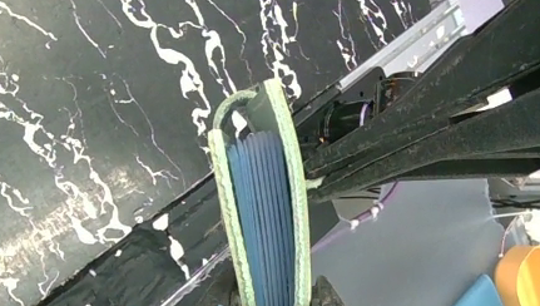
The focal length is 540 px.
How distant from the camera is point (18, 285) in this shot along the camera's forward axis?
0.393m

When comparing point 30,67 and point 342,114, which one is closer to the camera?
point 30,67

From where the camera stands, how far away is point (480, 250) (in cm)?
77.9

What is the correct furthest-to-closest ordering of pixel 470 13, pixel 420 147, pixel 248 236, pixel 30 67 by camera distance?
1. pixel 470 13
2. pixel 30 67
3. pixel 420 147
4. pixel 248 236

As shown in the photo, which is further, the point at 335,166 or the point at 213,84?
the point at 213,84

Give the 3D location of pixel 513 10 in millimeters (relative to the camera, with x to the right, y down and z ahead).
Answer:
(56, -33, 127)

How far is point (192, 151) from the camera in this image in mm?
491

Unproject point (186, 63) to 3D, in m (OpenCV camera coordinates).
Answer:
(-0.074, -0.078, 0.494)

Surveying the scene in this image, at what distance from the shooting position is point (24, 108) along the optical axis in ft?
1.335

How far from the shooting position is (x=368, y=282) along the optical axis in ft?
2.051

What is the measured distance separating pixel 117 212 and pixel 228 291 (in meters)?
0.347

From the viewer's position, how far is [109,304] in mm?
435

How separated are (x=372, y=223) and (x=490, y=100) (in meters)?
0.508

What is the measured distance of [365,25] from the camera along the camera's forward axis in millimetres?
645

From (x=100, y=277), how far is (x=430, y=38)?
0.511 m

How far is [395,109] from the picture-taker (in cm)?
14.5

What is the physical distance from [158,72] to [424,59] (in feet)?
1.233

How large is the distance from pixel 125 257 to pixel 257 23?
0.258 meters

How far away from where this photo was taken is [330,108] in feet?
1.921

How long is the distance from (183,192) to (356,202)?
0.221m

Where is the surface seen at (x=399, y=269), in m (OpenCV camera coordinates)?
(0.162, 0.145, 0.662)

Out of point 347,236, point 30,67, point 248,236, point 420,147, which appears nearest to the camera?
point 248,236
